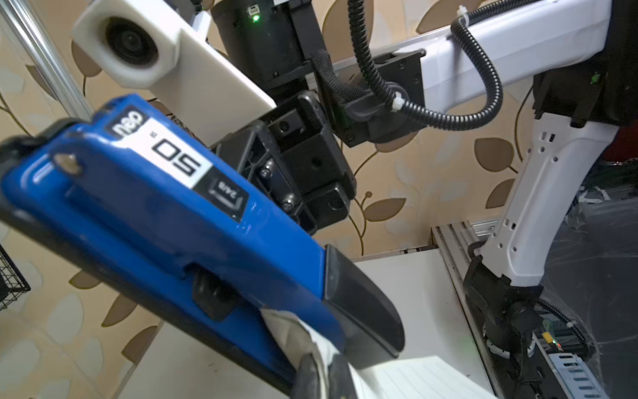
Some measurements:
How far does the camera sit from pixel x=85, y=372 in centimeters? From the lens, pixel x=85, y=372 is about 57.6 cm away.
how far away is pixel x=578, y=250 from the camera in this shot
Use centimeters. The camera sees pixel x=578, y=250 at a depth of 54.9 cm.
What's the camera's distance to pixel x=619, y=313 in centimeters? The depth of pixel x=619, y=313 is 43.3 cm.
depth from camera for pixel x=197, y=2
Use centimeters. The distance from the camera to pixel x=197, y=2 comes out to 14.4 cm.
For this image, determine the depth of pixel x=46, y=101. Use centimeters. Seen from the camera, pixel x=46, y=101 lies at a depth of 62.5 cm.
Please compare pixel x=42, y=333 and pixel x=516, y=63 and say which is nearer to the camera. Weighing pixel x=42, y=333 against pixel x=516, y=63 for camera distance, the nearer is pixel x=516, y=63.
